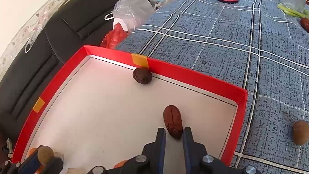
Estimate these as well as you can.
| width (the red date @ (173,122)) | 1.6 cm |
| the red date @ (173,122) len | 3.3 cm |
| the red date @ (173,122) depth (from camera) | 12.4 cm |
